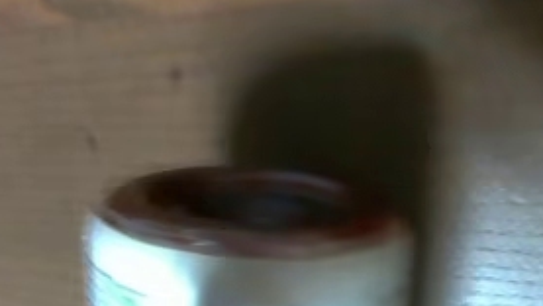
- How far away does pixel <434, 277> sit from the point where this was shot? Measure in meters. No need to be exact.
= 0.15
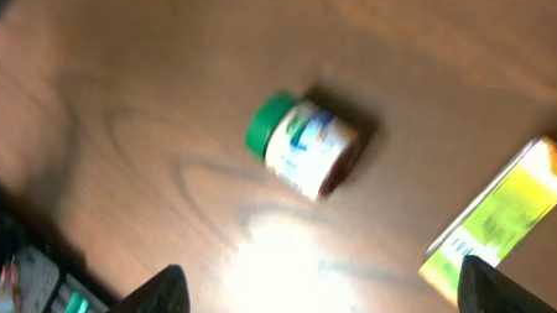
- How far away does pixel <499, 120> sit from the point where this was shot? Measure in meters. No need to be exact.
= 0.33
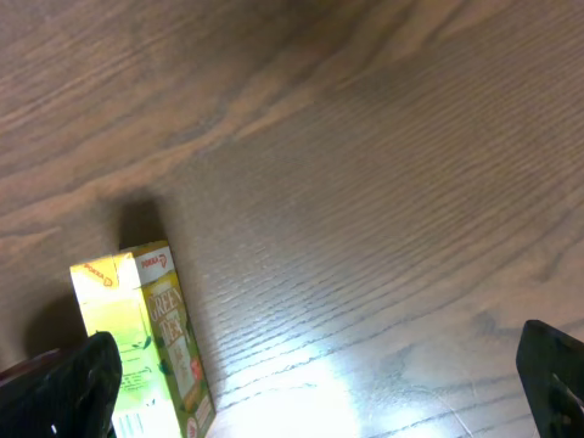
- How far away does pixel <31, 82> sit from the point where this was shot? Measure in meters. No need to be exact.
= 0.28
